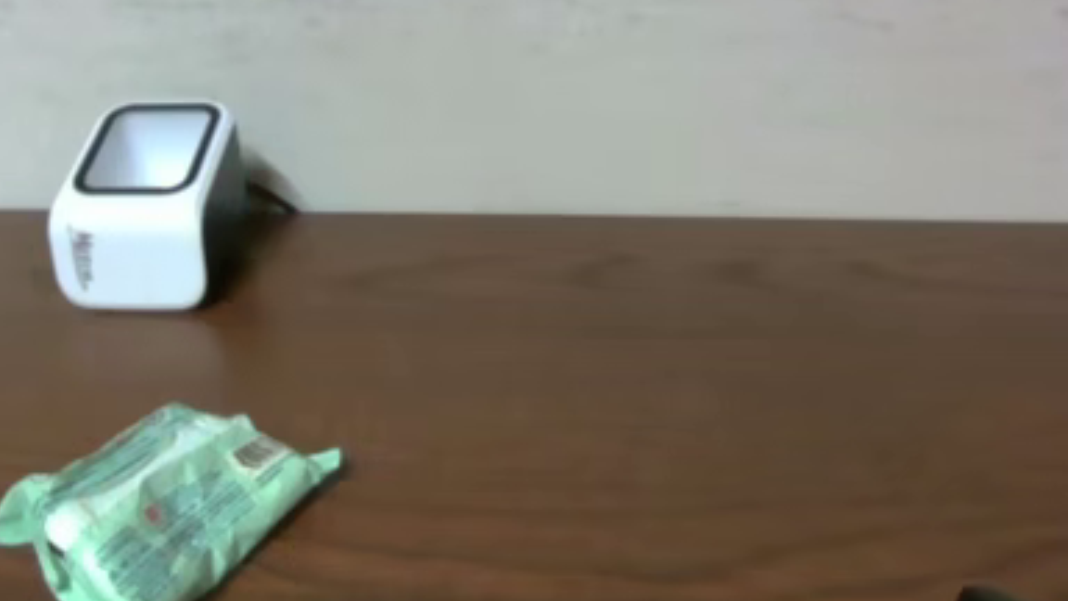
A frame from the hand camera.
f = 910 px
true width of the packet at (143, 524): 0.064 m
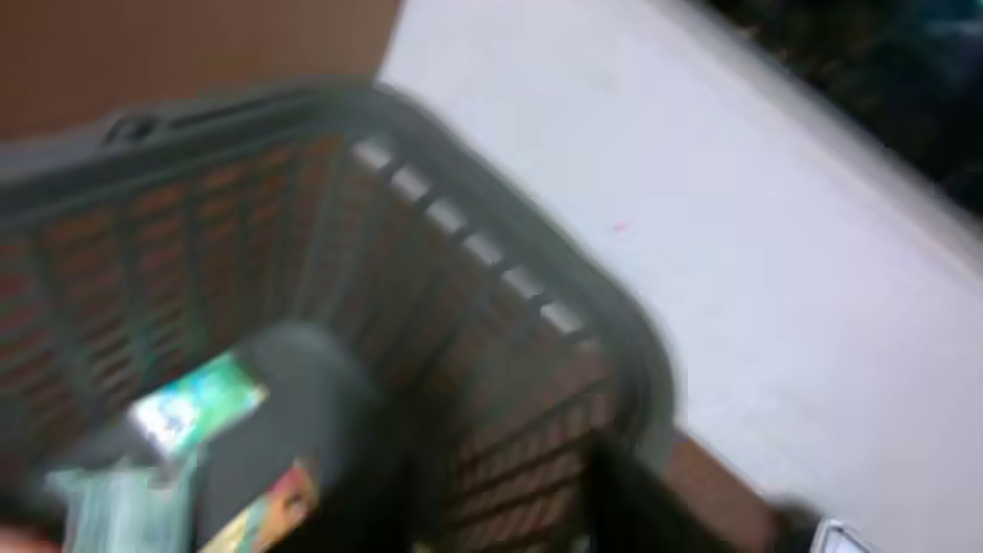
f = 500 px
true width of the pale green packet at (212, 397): 0.053 m
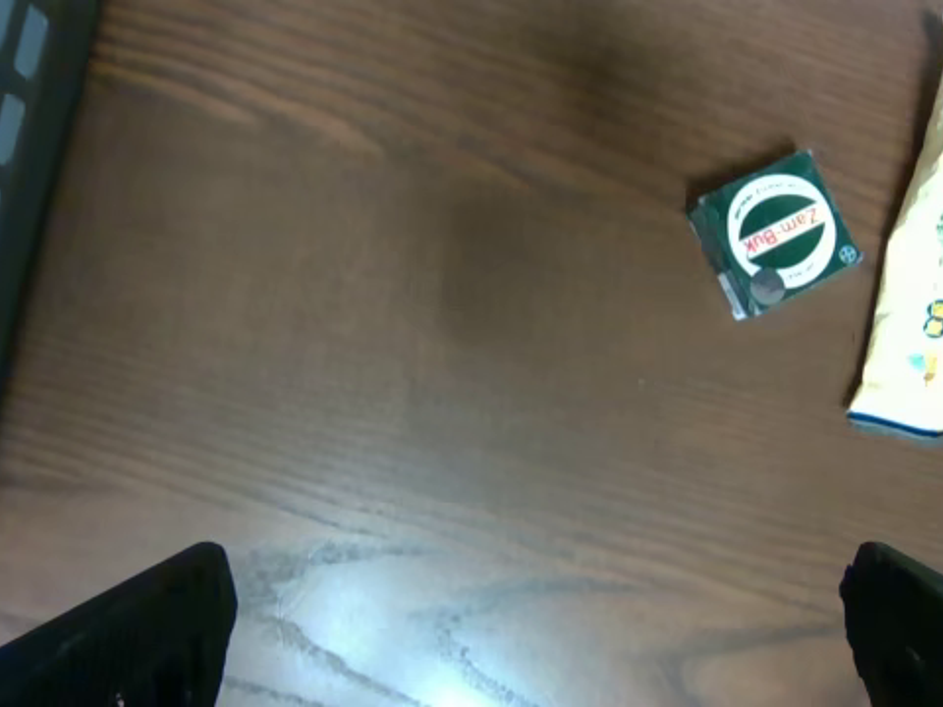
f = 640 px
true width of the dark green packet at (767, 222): 0.065 m
